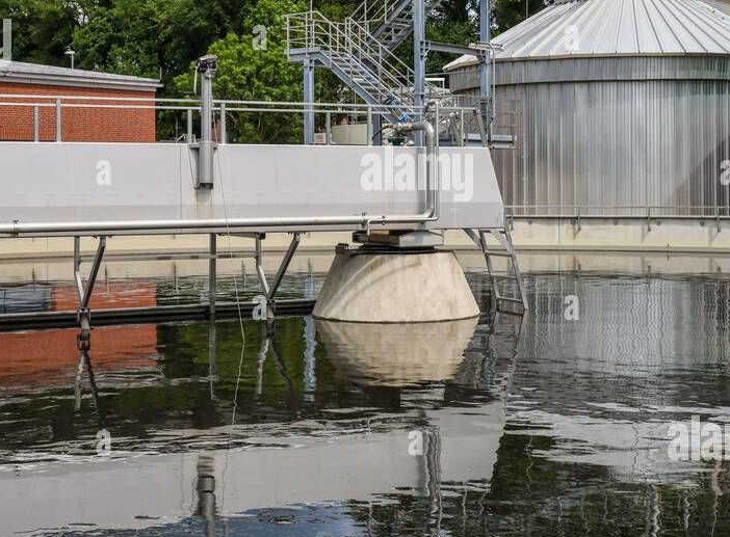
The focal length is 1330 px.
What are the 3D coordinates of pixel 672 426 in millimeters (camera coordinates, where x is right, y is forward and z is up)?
(3225, 13919, -1659)

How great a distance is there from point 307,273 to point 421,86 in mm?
9183

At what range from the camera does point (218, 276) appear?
113 ft

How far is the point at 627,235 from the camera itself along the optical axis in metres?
42.5

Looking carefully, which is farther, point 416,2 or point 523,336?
point 416,2

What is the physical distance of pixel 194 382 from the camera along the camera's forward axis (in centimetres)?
1744

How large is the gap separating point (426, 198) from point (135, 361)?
607 centimetres

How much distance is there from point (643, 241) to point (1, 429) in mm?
30764

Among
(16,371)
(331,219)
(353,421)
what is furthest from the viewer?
(331,219)

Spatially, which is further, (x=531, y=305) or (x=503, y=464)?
(x=531, y=305)

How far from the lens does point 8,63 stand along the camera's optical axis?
5140 cm

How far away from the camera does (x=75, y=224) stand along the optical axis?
784 inches

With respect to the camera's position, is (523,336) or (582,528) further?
(523,336)

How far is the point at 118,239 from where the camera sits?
45826 mm

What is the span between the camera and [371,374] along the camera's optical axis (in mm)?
17741

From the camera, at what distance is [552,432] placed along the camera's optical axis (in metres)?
13.7

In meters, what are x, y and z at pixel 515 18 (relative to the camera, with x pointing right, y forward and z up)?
(8.66, 76.02, 14.44)

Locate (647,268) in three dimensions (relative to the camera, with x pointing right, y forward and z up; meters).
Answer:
(7.41, 34.69, 0.00)

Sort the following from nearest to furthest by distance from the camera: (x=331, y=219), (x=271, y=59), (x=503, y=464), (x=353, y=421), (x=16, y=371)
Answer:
(x=503, y=464)
(x=353, y=421)
(x=16, y=371)
(x=331, y=219)
(x=271, y=59)

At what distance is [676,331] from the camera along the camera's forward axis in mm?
21725

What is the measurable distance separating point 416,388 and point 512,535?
6736 mm

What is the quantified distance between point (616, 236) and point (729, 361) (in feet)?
80.3

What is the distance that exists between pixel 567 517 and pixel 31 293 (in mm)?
20766
